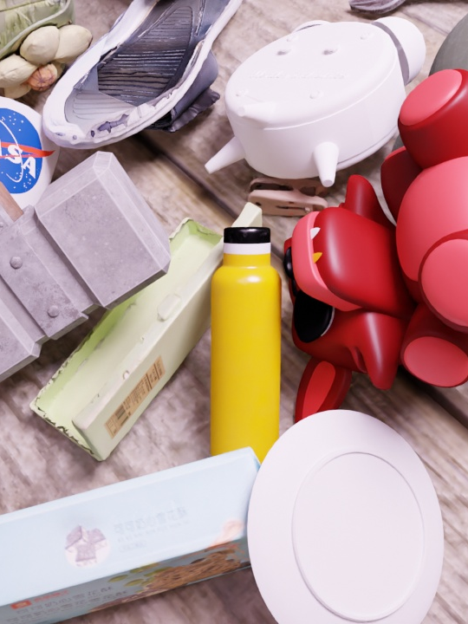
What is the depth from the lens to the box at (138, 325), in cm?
54.2
